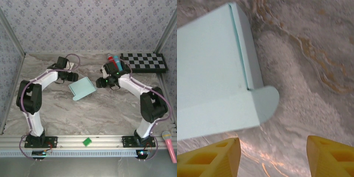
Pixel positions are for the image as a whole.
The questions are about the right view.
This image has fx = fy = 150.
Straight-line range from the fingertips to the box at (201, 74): 0.130 m.
